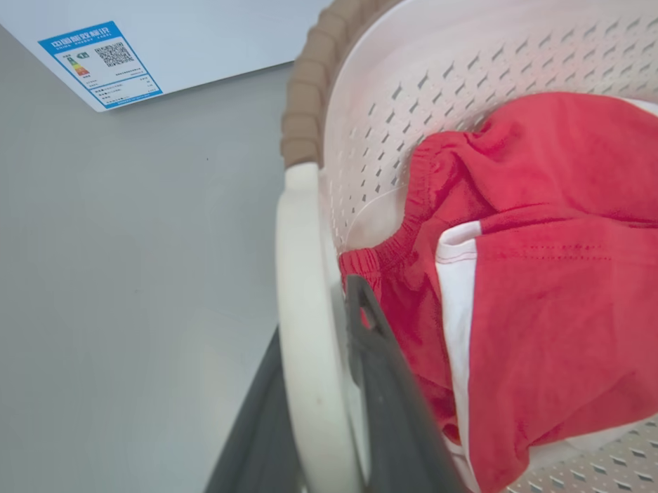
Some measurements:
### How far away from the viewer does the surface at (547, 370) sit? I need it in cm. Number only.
15.4

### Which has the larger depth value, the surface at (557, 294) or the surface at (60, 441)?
surface at (60, 441)

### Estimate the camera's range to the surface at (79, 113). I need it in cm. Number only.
40.4

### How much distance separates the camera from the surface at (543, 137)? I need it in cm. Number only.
17.1

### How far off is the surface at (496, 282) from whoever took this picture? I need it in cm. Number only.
15.9

